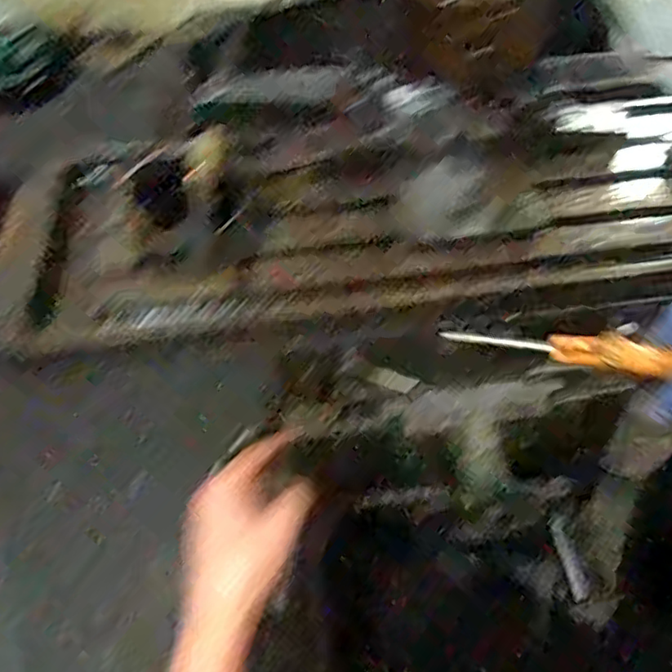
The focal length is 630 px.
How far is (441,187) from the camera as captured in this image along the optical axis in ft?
1.893

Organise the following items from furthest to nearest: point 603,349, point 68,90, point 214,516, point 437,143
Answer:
point 68,90
point 437,143
point 214,516
point 603,349

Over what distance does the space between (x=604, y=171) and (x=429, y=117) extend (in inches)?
7.43

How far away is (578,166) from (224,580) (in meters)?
0.472

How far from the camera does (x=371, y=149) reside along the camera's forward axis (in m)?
0.577

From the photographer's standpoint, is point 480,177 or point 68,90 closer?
point 480,177

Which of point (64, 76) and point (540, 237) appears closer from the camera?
point (540, 237)

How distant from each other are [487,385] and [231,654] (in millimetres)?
343

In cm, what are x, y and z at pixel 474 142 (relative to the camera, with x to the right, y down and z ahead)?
(13.3, -18.5, 57.6)

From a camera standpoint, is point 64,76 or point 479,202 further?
point 64,76

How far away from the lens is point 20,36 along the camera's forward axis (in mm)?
1405

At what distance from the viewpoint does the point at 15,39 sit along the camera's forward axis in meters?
1.404

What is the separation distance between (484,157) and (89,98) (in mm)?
1161

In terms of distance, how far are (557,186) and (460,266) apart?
12.8 cm

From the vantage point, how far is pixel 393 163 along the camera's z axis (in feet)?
1.896

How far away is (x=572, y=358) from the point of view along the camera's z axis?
0.408 meters

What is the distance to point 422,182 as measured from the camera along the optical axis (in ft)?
1.897

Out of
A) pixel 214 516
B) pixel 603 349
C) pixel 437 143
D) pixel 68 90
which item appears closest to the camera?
pixel 603 349

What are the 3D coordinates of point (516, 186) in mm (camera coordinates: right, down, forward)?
(174, -145, 583)

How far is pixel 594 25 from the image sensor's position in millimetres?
611

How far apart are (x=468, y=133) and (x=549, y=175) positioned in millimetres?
92

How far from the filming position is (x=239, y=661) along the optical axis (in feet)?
1.389

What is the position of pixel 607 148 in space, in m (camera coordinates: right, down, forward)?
(0.274, -0.190, 0.598)
